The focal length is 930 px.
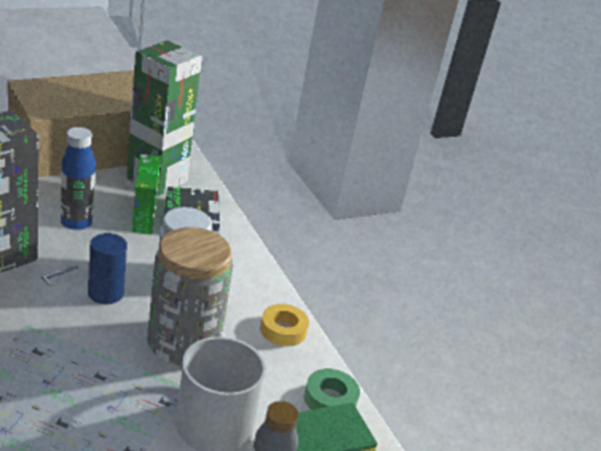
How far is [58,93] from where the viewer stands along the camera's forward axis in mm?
1354

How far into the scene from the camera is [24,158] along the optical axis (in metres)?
1.08

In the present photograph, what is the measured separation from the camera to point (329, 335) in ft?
8.27

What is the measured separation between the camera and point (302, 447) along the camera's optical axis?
0.96m

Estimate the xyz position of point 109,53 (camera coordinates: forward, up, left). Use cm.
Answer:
(170.8, 31.9, 35.4)

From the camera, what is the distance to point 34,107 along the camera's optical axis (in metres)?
1.31

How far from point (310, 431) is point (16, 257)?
1.443 ft

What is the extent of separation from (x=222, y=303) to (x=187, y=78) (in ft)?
1.25

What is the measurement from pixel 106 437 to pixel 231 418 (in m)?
0.14

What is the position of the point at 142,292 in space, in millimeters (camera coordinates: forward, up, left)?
(1159, -84, 199)

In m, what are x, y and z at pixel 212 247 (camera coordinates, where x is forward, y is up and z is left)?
(1.020, -0.025, 0.097)

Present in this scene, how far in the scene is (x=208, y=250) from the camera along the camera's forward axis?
1.01 m

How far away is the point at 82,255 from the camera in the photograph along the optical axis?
119.9 cm

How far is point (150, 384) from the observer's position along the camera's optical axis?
40.51 inches

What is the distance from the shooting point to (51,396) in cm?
98.9
